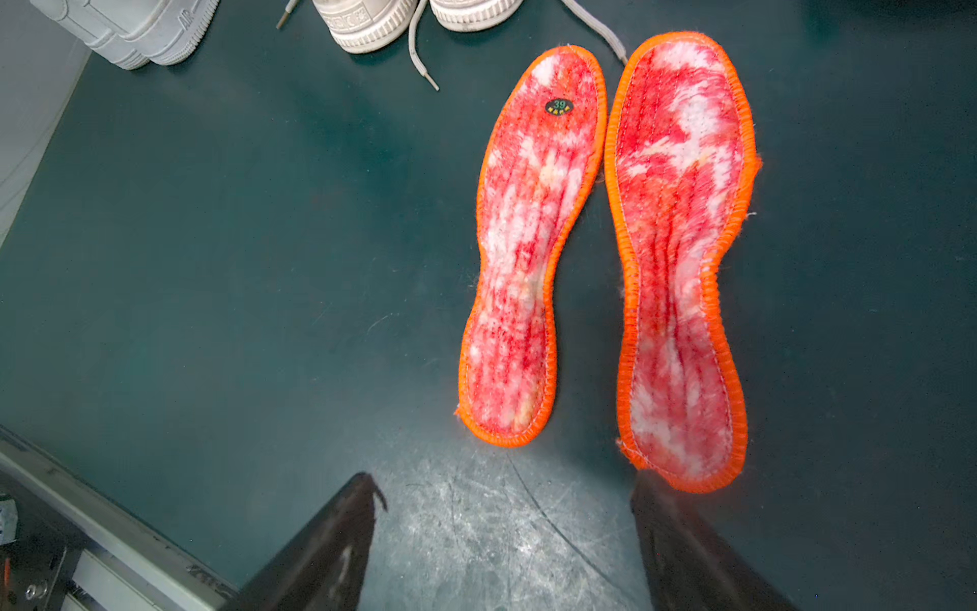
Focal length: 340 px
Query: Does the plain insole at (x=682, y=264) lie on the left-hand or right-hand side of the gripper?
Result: right
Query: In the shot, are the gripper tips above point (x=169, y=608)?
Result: yes
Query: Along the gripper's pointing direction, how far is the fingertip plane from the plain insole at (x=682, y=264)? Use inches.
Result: about 4.1 inches
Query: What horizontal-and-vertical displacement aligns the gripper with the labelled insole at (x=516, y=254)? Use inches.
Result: 0.3 inches to the right, 0.8 inches up
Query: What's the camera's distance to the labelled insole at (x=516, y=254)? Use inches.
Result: about 8.0 inches
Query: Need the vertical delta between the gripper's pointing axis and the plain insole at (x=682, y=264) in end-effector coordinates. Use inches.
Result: 1.0 inches up
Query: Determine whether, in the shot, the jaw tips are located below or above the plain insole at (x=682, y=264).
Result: below
